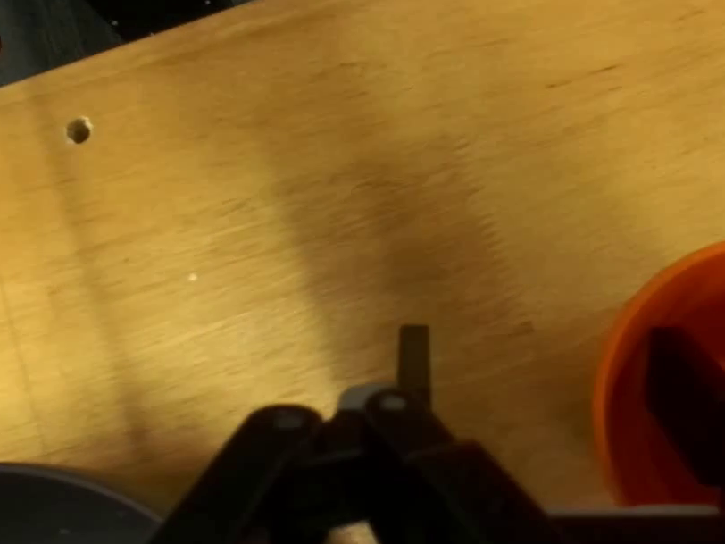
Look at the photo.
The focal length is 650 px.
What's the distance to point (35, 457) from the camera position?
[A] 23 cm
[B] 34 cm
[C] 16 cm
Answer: A
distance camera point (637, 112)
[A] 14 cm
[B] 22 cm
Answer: B
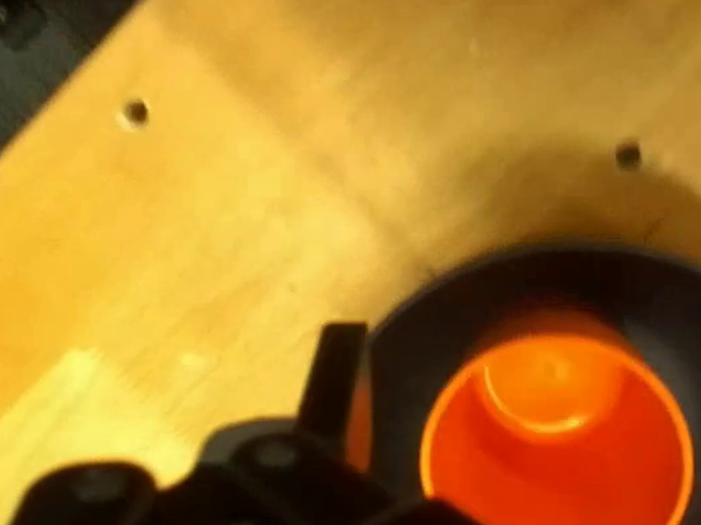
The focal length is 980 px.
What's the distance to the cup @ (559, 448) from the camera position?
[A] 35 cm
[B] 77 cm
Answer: A
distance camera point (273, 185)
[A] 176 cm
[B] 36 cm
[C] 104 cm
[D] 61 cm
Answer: B
